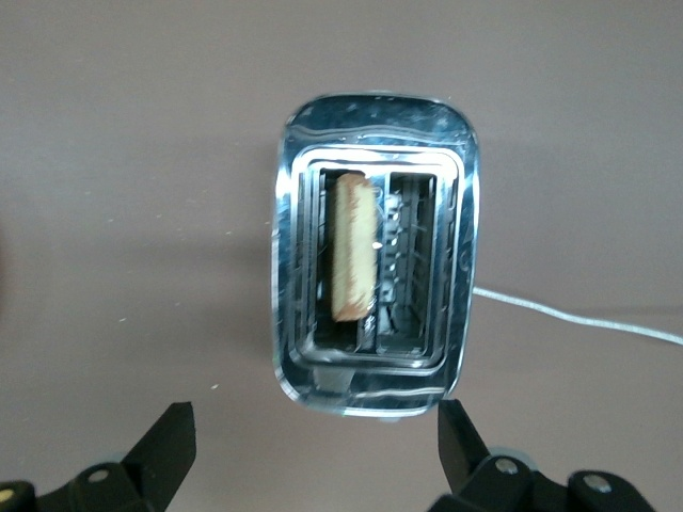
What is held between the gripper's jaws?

Nothing

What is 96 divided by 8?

12

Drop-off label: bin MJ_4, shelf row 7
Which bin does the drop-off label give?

MJ_4

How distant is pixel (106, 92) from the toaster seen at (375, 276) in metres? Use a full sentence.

Between the toaster seen at (375, 276) and pixel (106, 92), the distance is 0.403 metres.

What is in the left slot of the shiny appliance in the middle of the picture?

A slice of bread

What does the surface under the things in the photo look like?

Plain, greyish-brown and smooth

